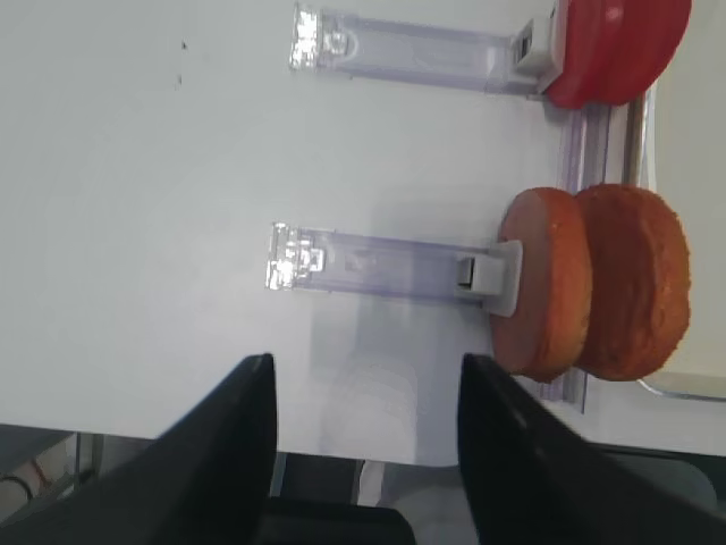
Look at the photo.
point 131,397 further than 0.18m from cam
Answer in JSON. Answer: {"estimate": true}
